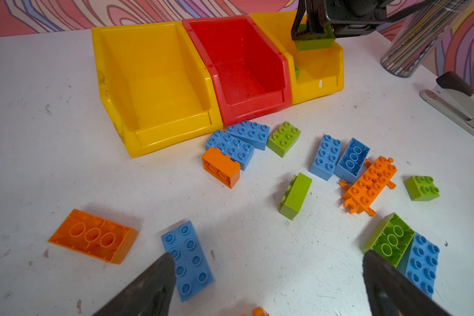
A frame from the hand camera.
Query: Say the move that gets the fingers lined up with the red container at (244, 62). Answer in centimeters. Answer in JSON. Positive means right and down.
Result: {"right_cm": -4.3, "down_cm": -7.7}
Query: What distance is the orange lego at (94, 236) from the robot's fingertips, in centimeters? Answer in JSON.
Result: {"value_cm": 20.6}
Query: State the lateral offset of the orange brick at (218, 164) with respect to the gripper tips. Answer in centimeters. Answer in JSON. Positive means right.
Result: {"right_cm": -5.9}
